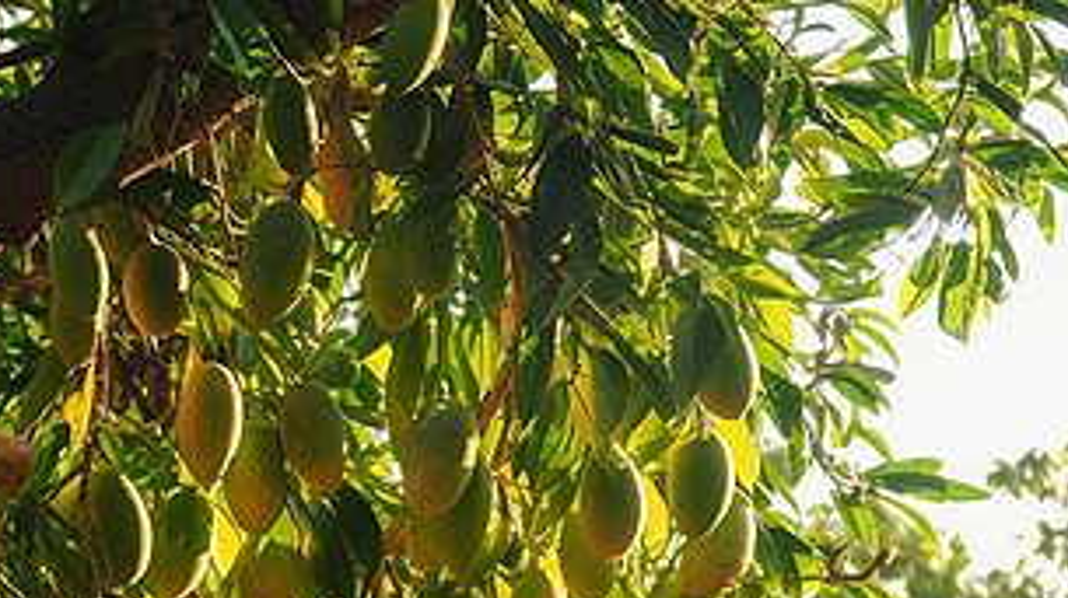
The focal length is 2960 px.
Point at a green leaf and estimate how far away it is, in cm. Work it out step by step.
Position in the image: (866, 222)
Endpoints: (803, 246), (926, 201)
Size in the image = √((926 - 803)² + (246 - 201)²) = 131 px
True size ≈ 11.6 cm
Distance = focal length · true size / size in the image = 2960 · 11.6 / 131 = 262.1 cm
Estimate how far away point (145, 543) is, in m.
2.558
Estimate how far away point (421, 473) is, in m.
2.314
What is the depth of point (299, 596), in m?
2.500
